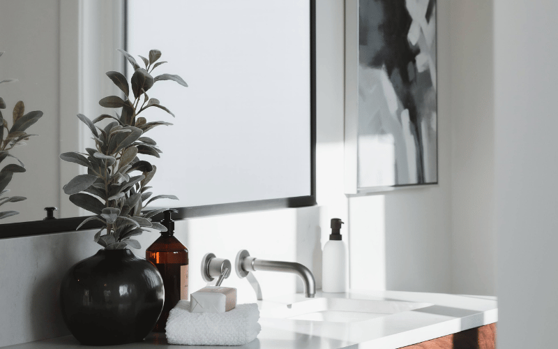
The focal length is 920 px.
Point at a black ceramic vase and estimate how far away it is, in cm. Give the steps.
Position in the image: (111, 298)
Edge pixels: (63, 312), (162, 283)
Size in the image = √((162 - 63)² + (312 - 283)²) = 103 px
Actual size ≈ 16.3 cm
Depth = focal length · actual size / size in the image = 920 · 16.3 / 103 = 145.6 cm
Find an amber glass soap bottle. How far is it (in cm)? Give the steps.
Position in the image: (170, 268)
Edge pixels: (163, 331), (167, 211)
Size in the image = √((167 - 163)² + (331 - 211)²) = 120 px
Actual size ≈ 21.0 cm
Depth = focal length · actual size / size in the image = 920 · 21.0 / 120 = 161.0 cm
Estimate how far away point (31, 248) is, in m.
1.499
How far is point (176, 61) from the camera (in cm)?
177.5
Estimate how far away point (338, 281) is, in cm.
205.9
